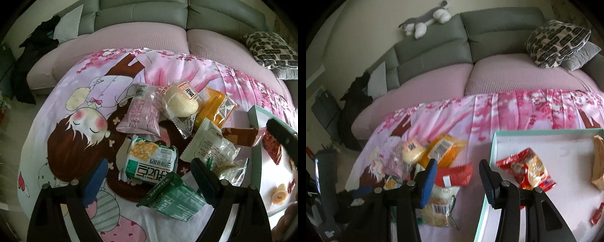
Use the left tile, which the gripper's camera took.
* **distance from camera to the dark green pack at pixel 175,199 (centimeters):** 9.4
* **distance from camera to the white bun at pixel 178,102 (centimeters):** 14.2
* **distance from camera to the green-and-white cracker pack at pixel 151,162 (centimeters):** 13.6
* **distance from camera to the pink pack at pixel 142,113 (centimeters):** 15.5
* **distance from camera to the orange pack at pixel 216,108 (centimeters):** 14.4
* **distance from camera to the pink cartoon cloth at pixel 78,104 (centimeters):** 20.1
